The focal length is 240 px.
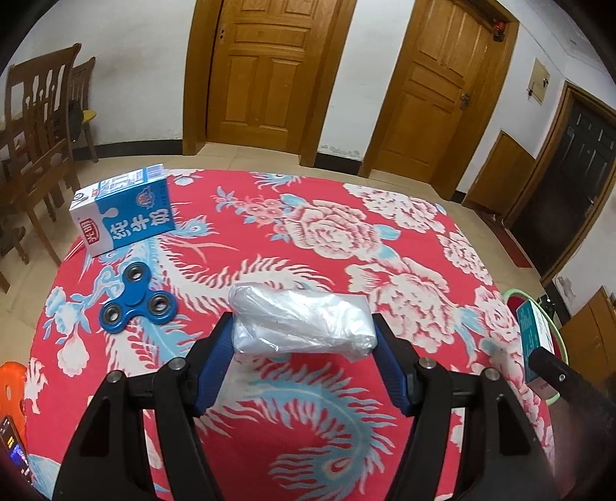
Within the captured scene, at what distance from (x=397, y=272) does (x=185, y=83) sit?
1.678m

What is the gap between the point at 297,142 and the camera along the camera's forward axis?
66.66 inches

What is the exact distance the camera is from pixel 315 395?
145mm

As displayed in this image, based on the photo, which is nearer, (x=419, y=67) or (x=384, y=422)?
(x=384, y=422)

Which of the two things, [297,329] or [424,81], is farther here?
[424,81]

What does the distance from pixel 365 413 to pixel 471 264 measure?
0.912 feet

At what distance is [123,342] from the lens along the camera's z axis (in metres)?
0.134

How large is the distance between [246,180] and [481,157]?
7.265 feet

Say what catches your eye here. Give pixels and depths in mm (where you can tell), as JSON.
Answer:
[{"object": "blue fidget spinner", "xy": [137, 299], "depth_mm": 152}, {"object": "medicine box", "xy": [532, 331]}, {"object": "red floral tablecloth", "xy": [308, 232], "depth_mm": 266}, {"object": "crumpled clear plastic bag", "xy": [300, 323]}]

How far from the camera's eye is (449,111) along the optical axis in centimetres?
149.1

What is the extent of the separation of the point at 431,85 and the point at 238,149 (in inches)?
65.24

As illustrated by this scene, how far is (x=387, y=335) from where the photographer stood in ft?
0.313

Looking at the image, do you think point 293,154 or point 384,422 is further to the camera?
point 293,154

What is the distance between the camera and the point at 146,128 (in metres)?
1.285

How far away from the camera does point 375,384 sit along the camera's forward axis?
157 mm

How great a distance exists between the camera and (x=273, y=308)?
103mm

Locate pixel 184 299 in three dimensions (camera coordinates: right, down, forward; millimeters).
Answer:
(-100, 37, 176)

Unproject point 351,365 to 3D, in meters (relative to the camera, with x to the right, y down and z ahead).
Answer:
(0.036, 0.085, 0.166)
